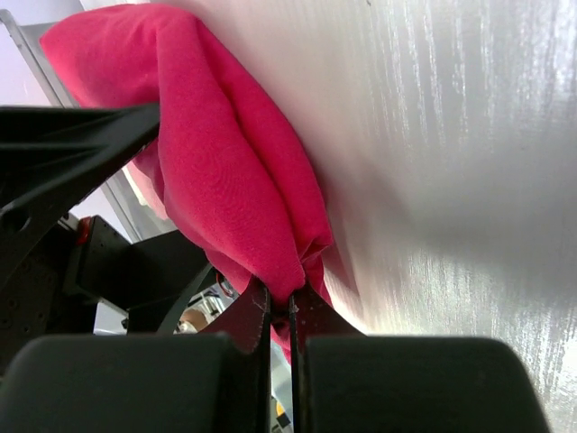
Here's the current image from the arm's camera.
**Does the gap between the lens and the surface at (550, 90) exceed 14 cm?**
No

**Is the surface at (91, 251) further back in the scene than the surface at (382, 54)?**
Yes

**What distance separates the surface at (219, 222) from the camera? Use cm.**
The surface at (219, 222) sits about 14 cm away.

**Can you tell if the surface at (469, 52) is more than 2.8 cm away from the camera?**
Yes

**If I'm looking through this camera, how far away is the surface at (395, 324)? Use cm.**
It's 15 cm away.

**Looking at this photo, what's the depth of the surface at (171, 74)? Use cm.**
15 cm or so.

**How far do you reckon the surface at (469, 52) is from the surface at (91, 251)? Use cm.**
Estimated: 21 cm.

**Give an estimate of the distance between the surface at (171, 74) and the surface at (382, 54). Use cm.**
They're about 10 cm apart.

